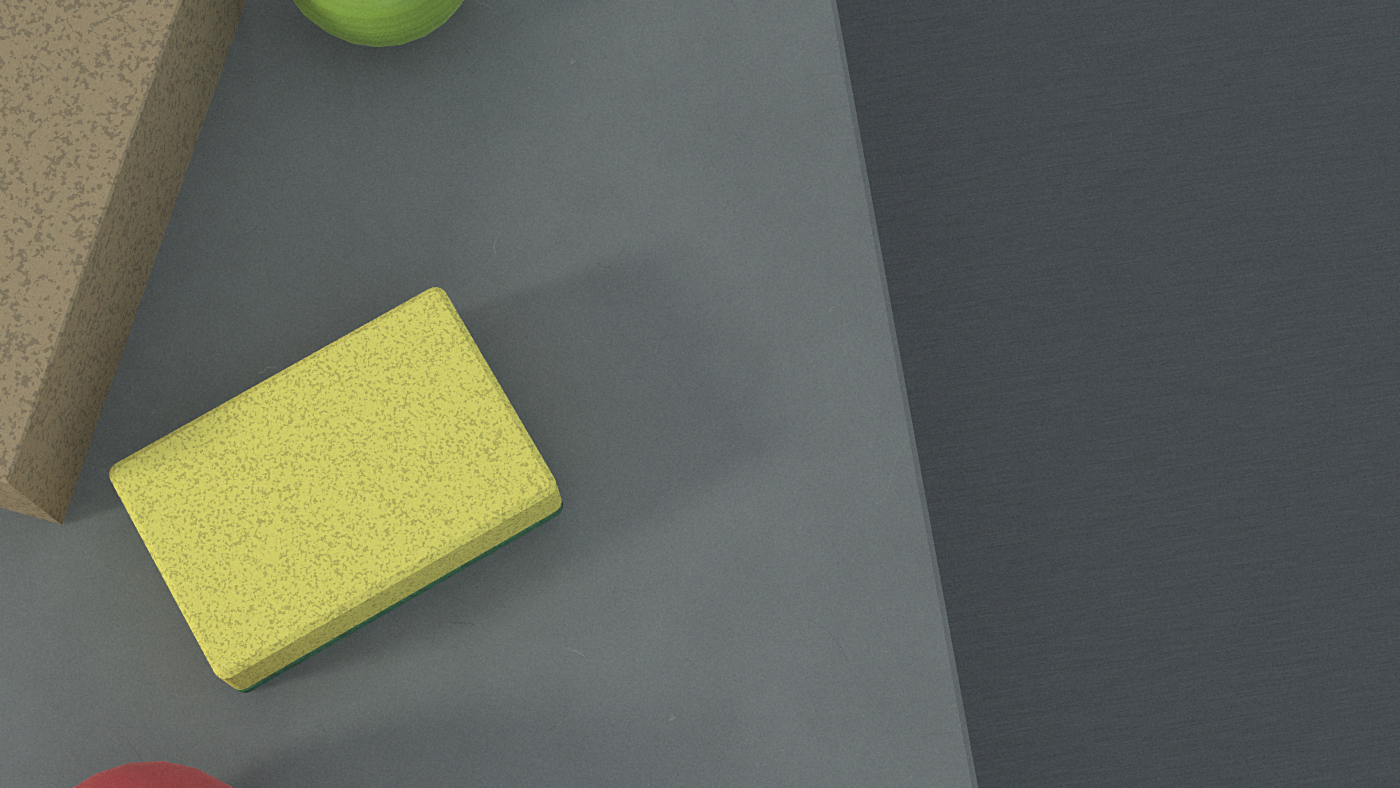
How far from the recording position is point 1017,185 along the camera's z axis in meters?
1.50

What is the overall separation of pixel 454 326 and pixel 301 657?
0.11m

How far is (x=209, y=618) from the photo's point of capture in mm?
736

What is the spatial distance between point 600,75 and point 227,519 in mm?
188

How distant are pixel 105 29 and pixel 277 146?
7.5cm

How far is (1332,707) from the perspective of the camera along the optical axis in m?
1.42

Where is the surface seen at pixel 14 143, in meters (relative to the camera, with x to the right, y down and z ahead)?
(-0.201, -0.073, 0.745)

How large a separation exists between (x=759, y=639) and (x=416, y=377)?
5.11 inches

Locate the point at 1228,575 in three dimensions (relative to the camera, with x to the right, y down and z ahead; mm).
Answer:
(300, 103, 1441)

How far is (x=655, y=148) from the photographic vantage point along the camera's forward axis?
2.642ft

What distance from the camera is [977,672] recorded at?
142.9 centimetres

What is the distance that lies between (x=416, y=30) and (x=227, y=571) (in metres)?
0.18

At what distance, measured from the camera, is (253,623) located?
2.413 ft

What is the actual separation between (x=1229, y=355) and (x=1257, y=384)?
0.02m

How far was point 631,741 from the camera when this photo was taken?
0.76m

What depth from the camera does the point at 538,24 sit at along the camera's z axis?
817 mm

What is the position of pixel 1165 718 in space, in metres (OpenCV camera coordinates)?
(0.261, 0.182, 1.421)

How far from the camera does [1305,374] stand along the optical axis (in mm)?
1469
